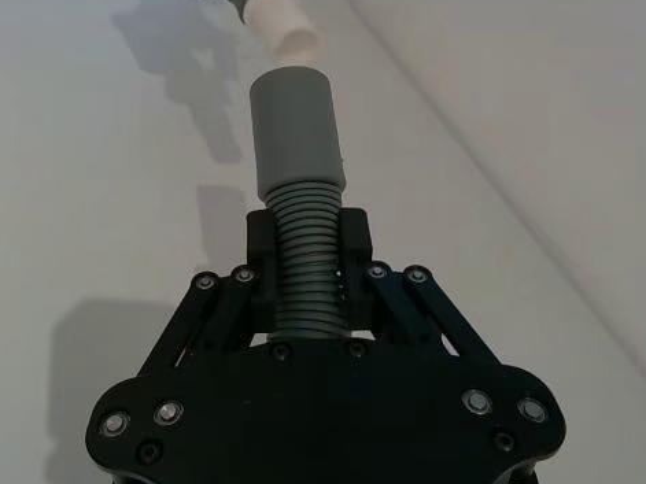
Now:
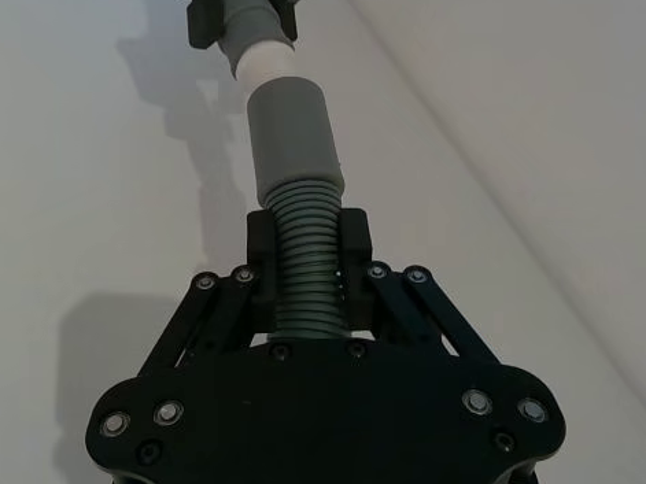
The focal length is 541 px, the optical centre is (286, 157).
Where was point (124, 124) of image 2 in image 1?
[125, 94]
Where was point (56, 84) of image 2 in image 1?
[56, 58]
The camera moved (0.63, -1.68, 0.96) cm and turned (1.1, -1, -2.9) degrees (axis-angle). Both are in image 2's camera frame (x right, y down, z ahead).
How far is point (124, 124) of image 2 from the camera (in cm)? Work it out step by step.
Match in image 1: (125, 94)
Lens distortion: small
Corrected for the turn = (125, 94) rotated by (-1.1, 1, 2.9) degrees = (139, 97)
Disparity in y = 97 - 124 = -27 px
Pixels from centre = 97 - 157 = -60 px
Depth = (focal length * move down - pixels from centre * move ahead) / disparity = (541 * (-1.68) - (-60) * 0.96) / (-27) = (-908.88 - (-57.6)) / (-27) = -851.28 / (-27) = 31.5 cm
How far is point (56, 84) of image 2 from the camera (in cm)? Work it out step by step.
Match in image 1: (56, 58)
Lens distortion: small
Corrected for the turn = (56, 58) rotated by (-1.1, 1, 2.9) degrees = (73, 58)
Disparity in y = 58 - 84 = -26 px
Pixels from centre = 58 - 157 = -99 px
Depth = (focal length * move down - pixels from centre * move ahead) / disparity = (541 * (-1.68) - (-99) * 0.96) / (-26) = (-908.88 - (-95.04)) / (-26) = -813.84 / (-26) = 31.3 cm
